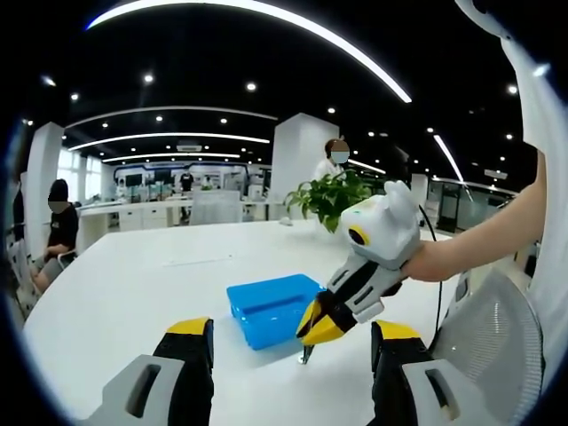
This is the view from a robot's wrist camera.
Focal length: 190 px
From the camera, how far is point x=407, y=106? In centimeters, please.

214 cm.

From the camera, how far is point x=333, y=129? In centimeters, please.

333 cm.

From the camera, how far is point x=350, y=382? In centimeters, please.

18 cm.

